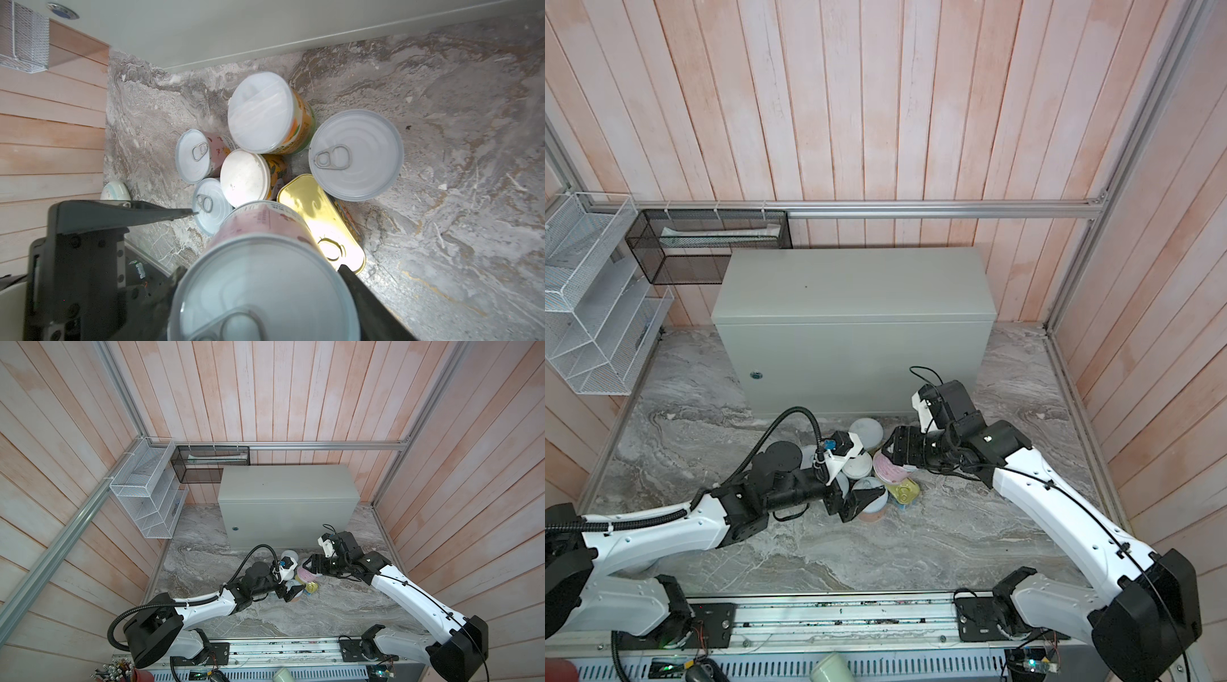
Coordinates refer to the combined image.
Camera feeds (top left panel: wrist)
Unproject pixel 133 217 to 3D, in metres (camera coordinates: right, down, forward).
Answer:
(-0.086, 0.033, 0.131)

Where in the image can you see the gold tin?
(320, 218)

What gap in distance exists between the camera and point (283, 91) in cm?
17.2

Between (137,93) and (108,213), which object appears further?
(137,93)

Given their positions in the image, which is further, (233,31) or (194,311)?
(233,31)

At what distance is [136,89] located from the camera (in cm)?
47.1

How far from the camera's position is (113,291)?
15.2 centimetres

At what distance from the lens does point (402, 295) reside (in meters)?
0.198

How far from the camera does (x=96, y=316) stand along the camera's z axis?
13.6cm

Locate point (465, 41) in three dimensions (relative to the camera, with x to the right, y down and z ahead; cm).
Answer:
(18.8, -10.6, 17.2)

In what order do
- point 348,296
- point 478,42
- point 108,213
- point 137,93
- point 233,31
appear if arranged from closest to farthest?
point 348,296
point 108,213
point 478,42
point 233,31
point 137,93

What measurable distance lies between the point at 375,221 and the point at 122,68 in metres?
0.655

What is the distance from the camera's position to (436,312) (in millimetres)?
184

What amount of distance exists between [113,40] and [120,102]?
273mm

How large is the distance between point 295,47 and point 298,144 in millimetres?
122

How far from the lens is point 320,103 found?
0.240m

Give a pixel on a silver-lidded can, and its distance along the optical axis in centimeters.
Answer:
(355, 155), 16.7 centimeters

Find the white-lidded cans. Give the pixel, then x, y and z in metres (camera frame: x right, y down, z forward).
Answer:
(261, 112), at (0.002, -0.049, 0.183)

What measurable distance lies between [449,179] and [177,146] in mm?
326

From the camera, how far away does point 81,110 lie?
56.5 centimetres
